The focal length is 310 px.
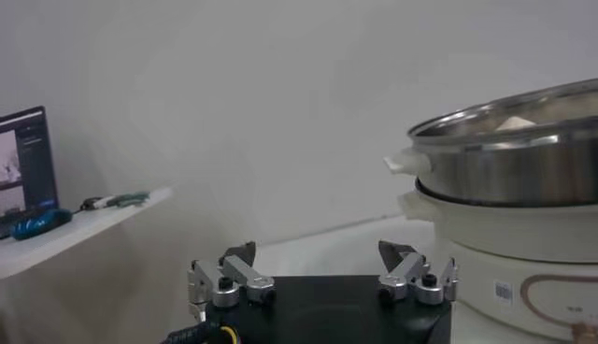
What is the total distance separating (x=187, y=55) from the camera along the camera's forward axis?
0.708 meters

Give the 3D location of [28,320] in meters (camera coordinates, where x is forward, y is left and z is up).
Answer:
(0.937, 0.828, -0.437)

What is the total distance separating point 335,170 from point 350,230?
0.472 ft

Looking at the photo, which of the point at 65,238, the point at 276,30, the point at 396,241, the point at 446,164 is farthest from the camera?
the point at 276,30

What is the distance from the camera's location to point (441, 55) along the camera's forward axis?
2.102ft

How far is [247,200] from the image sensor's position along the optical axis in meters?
0.771

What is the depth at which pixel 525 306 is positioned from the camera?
29.7cm

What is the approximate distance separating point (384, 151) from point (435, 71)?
199mm

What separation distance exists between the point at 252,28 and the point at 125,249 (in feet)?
2.188

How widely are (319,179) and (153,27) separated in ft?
1.705

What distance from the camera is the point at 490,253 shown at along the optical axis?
315 mm

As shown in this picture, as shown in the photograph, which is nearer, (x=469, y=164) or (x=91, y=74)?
(x=469, y=164)

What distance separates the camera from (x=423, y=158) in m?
0.352

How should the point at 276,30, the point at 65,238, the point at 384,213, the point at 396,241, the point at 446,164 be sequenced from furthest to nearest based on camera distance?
the point at 384,213
the point at 276,30
the point at 396,241
the point at 65,238
the point at 446,164

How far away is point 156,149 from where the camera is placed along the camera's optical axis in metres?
0.769

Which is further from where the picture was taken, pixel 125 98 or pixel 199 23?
pixel 125 98

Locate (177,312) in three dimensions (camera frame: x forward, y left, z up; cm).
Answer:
(86.5, 34.2, -38.2)

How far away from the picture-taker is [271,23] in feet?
2.199

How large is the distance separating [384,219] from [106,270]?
0.777 m

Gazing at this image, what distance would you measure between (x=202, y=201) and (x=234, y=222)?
0.098 metres

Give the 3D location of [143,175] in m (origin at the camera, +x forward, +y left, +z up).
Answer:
(0.790, 0.401, 0.005)

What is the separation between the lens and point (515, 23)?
2.001ft

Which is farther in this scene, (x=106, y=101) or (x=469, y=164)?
(x=106, y=101)
